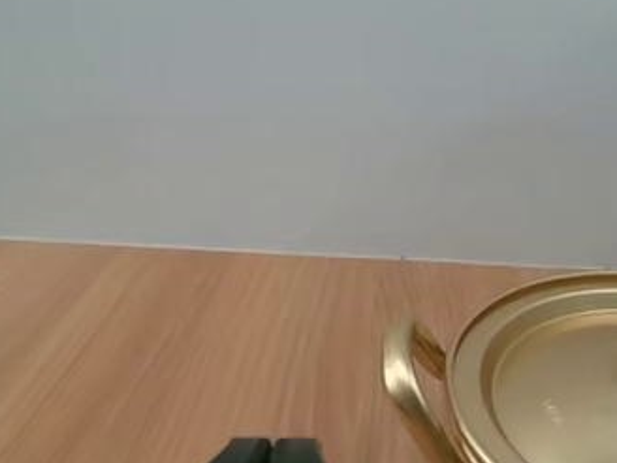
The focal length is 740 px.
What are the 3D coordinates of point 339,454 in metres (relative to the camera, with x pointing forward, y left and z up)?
(0.326, -0.014, -0.101)

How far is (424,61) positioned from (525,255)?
5.83 inches

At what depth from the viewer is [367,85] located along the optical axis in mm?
455

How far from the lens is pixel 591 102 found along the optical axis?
0.437 meters

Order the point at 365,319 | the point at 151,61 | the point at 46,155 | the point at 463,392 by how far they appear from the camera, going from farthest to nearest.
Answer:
the point at 46,155 > the point at 151,61 > the point at 365,319 > the point at 463,392

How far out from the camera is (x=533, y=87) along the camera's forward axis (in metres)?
0.440

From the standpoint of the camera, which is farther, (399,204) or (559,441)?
(399,204)

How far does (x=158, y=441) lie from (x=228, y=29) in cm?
24.9

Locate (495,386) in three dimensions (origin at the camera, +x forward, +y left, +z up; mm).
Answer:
(262, -69, -57)

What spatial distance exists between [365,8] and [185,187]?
17.1 cm

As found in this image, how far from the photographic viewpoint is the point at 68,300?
45.6cm

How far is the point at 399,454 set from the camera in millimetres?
325

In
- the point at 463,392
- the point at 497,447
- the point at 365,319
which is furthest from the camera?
the point at 365,319

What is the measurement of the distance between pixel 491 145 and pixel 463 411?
10.00 inches

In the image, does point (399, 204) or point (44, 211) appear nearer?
point (399, 204)

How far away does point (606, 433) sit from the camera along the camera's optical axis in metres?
0.229

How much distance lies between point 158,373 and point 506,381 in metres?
0.194

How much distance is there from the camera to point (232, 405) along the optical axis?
14.16 inches

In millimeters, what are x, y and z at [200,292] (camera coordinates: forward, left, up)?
(462, 67, -39)

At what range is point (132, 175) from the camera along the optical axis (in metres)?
0.511

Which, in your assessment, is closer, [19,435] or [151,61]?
[19,435]

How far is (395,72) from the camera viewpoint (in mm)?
449

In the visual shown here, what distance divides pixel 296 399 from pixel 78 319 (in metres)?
0.153
